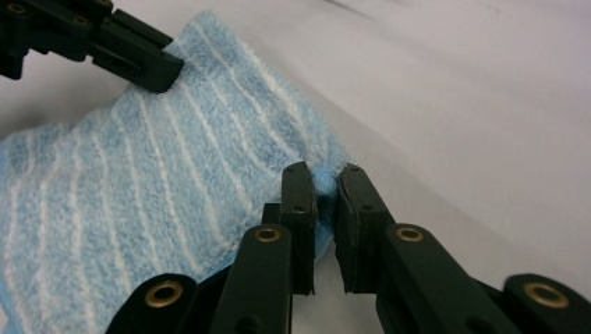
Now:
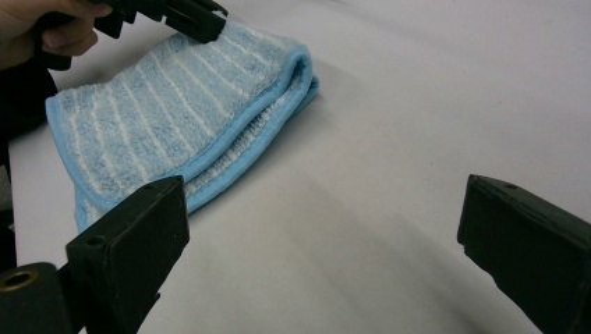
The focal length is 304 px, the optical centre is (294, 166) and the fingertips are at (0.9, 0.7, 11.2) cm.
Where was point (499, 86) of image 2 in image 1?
out of view
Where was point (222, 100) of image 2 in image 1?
[217, 207]
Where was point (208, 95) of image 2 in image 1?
[199, 191]
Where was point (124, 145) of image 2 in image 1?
[71, 260]
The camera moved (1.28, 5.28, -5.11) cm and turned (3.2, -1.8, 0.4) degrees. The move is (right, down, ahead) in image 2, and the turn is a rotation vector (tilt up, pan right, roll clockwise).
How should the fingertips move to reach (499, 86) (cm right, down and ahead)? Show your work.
In image 1: out of view, so can't triangulate
Estimated depth ≈ 16.1 cm
Right of the camera ≈ 11.0 cm
Down from the camera ≈ -4.3 cm
Offset = (right, down, depth) - fingertips = (11.0, -4.3, 16.1) - (0.9, 0.7, 11.2) = (10.1, -5.0, 4.9) cm
Between the fingers? no
